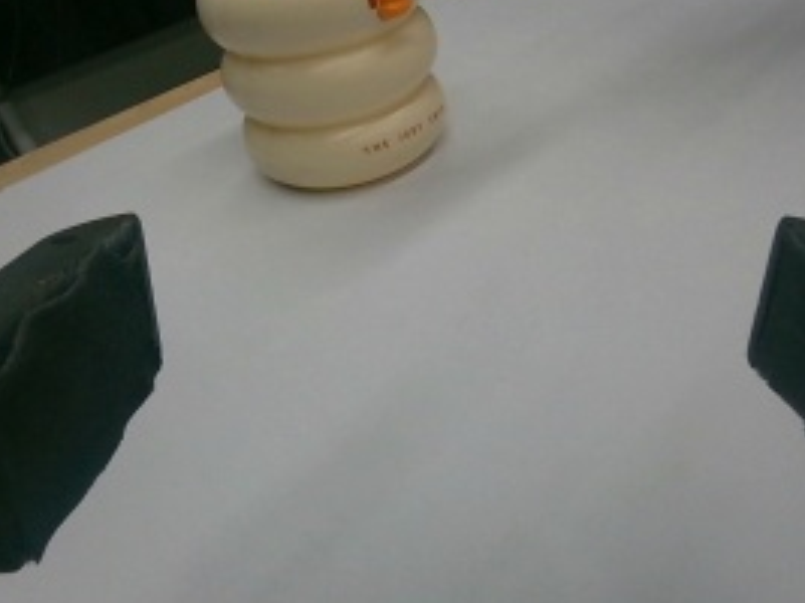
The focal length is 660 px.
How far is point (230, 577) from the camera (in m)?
0.16
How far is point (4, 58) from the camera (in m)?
1.53
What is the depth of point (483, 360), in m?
0.21
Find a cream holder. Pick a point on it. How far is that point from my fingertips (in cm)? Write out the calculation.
Where the fingertips would meet: pixel (466, 308), depth ≈ 11.2 cm
Cream holder: pixel (324, 52), depth ≈ 26.8 cm
Ahead = object depth − fingertip depth = 26.8 − 11.2 = 15.6 cm
Right of the fingertips ≈ -4.4 cm
Down from the fingertips ≈ -9.6 cm
Distance = √(ahead² + right² + down²) = √(15.6² + (-4.4)² + (-9.6)²) = 18.8 cm
